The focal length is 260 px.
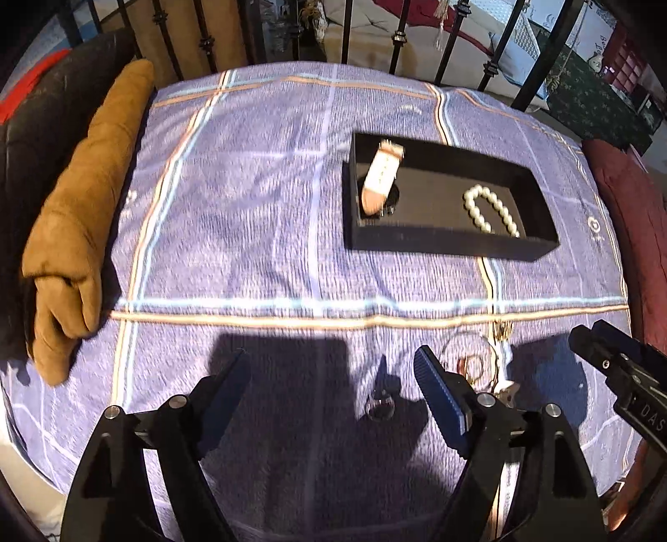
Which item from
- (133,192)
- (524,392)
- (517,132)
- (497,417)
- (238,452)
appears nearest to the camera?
(497,417)

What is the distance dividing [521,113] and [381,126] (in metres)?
0.336

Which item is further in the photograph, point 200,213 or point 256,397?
point 200,213

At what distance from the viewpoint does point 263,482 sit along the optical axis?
12.5cm

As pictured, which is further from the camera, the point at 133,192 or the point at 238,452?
the point at 133,192

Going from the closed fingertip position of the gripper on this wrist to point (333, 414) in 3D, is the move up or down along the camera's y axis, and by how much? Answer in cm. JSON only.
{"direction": "down", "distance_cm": 5.2}

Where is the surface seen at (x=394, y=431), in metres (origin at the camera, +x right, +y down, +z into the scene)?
(0.041, 0.101, 0.147)

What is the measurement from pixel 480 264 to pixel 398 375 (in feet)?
0.404

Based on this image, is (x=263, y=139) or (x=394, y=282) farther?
(x=263, y=139)

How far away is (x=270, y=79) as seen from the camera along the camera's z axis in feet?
0.876

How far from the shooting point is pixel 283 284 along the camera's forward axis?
0.581ft

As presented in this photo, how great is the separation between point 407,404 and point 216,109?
1.212ft

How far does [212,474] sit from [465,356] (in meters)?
0.204

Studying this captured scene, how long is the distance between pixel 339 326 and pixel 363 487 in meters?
0.115

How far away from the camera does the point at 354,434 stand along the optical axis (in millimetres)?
145

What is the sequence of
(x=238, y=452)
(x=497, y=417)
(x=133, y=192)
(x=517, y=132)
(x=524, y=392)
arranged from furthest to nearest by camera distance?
(x=517, y=132)
(x=133, y=192)
(x=524, y=392)
(x=238, y=452)
(x=497, y=417)

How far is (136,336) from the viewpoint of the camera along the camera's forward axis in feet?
0.509

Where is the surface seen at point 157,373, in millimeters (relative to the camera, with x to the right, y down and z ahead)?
(-128, 68, 147)

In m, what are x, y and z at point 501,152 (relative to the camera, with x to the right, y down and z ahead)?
(0.224, -0.169, 0.253)

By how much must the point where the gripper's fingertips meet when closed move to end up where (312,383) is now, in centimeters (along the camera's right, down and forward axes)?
(-1.3, 3.2, 2.6)

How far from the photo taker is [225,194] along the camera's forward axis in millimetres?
201

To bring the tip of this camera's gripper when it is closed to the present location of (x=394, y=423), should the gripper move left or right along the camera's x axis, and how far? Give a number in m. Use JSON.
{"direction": "right", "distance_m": 0.041}

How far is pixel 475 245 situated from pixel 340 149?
15.2 centimetres

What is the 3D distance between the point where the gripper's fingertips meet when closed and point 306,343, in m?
0.039

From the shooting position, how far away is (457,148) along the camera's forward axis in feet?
0.628

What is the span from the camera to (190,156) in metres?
0.217

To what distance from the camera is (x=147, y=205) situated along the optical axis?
0.198 metres
